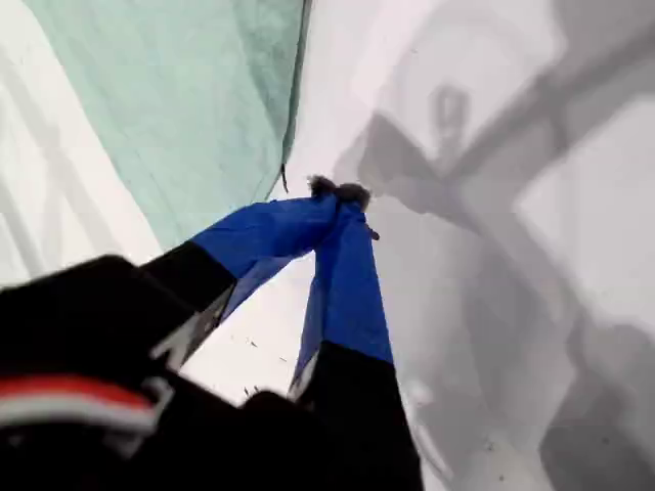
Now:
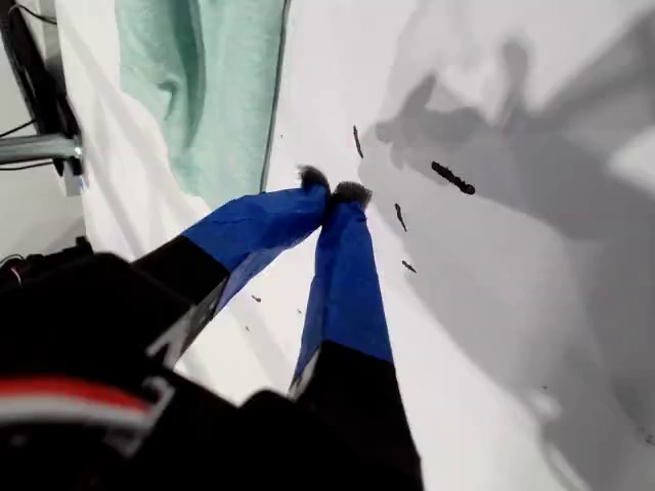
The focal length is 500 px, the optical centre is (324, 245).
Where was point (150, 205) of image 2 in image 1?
[48, 201]
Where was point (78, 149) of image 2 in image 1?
out of view
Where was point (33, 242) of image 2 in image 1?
out of view
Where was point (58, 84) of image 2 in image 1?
out of view
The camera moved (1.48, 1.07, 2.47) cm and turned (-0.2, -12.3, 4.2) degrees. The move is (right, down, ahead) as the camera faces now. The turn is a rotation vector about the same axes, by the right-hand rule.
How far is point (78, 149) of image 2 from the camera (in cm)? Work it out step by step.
In image 1: out of view, so can't triangulate
Depth by eye ≈ 66.7 cm
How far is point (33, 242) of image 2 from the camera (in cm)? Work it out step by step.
In image 1: out of view, so can't triangulate
Depth by eye ≈ 90.5 cm
